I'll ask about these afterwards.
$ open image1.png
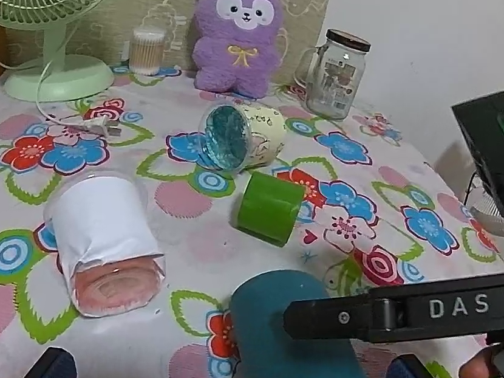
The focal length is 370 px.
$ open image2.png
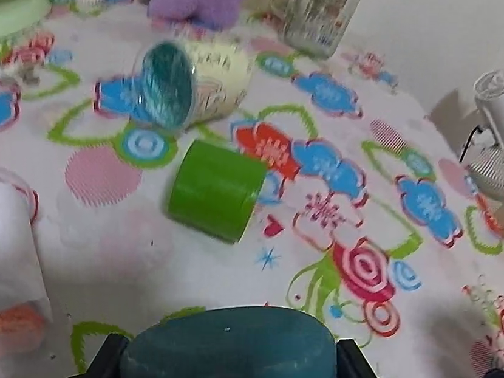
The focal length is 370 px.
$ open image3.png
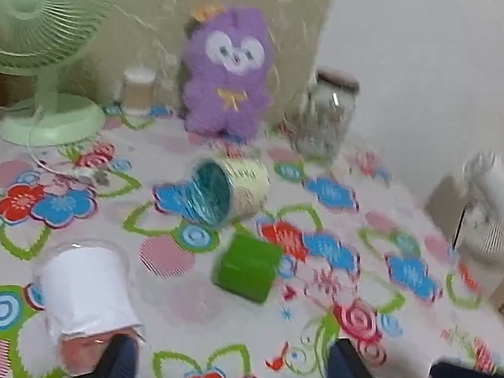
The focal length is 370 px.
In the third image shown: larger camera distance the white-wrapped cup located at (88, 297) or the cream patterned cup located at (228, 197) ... the cream patterned cup
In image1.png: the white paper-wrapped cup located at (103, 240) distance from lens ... 21 centimeters
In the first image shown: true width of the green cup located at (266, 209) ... 5 centimeters
